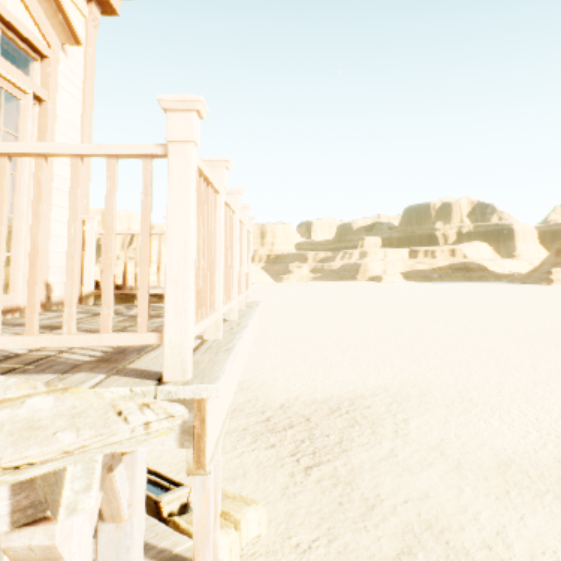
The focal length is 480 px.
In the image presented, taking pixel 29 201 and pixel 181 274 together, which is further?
pixel 29 201

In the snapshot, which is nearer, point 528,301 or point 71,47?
point 71,47

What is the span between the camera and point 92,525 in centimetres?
196

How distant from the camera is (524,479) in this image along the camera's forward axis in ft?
29.1

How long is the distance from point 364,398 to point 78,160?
13.7 metres

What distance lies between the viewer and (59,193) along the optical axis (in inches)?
210

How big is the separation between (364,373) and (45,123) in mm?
14976

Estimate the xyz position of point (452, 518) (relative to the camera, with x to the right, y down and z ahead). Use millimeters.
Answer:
(2680, 3582, 7713)

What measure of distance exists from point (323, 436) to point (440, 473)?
3019mm

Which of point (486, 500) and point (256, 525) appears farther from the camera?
point (486, 500)

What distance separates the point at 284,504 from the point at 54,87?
7.05 meters

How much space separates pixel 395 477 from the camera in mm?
9213

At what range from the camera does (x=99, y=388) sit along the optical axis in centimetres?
177

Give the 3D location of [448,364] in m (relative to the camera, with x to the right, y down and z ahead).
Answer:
(6.69, 3.20, 19.01)

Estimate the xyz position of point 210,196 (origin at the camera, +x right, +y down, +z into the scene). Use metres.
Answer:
(-0.36, -0.45, 2.49)

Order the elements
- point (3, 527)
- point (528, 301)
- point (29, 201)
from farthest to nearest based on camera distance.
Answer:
point (528, 301) > point (29, 201) > point (3, 527)

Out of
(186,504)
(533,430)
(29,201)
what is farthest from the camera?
(533,430)

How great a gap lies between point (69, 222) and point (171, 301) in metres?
0.48

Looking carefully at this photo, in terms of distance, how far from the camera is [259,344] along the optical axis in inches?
995

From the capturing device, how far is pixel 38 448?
1418 mm

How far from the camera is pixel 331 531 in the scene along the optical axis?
7.57m

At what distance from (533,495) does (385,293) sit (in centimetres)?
6196

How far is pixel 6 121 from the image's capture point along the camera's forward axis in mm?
4561
